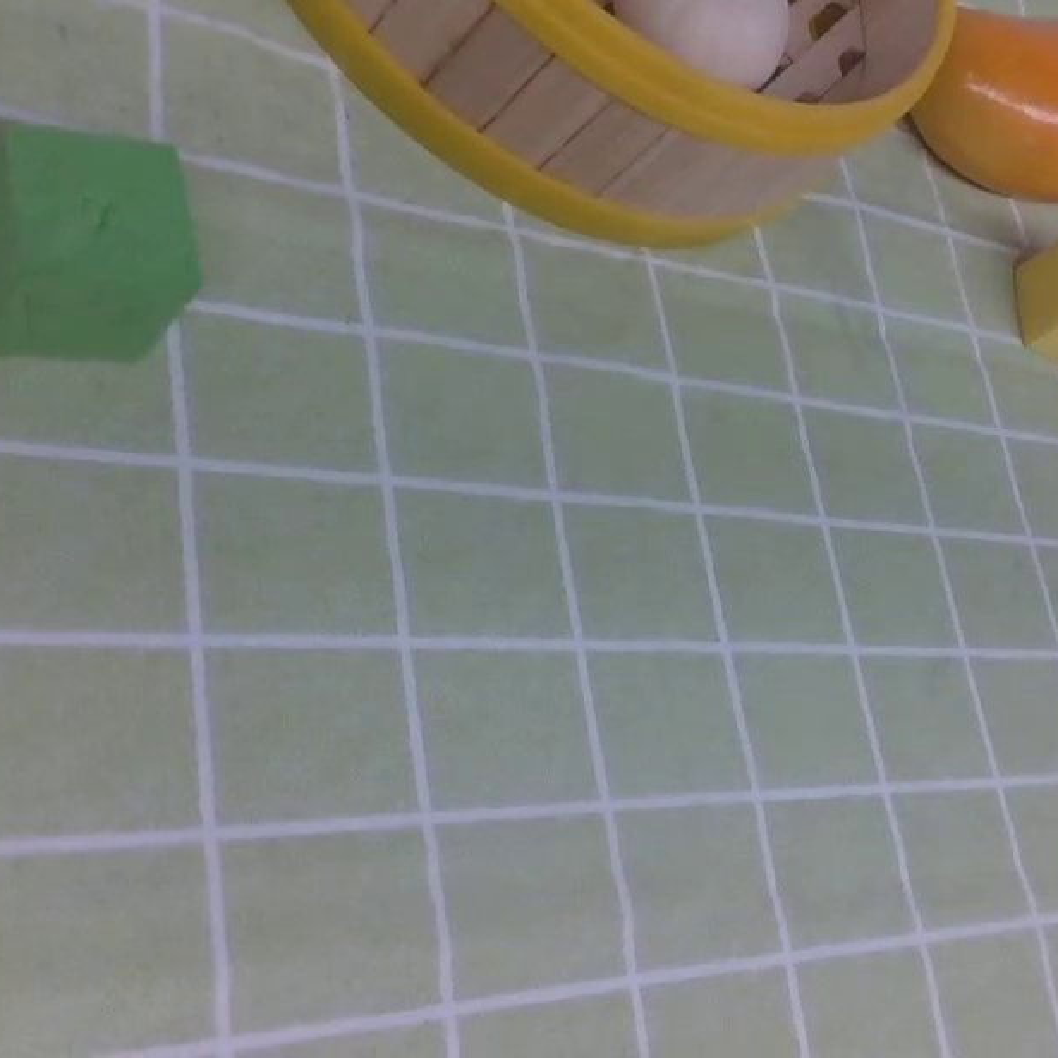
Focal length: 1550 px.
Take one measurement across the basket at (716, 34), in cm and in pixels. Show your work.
True size: about 19.3 cm
Edges: (313, 34), (948, 34)
Size in the image = 948 - 313 = 635 px
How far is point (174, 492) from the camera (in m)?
0.339
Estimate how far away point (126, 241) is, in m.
0.314
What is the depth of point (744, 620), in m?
0.434
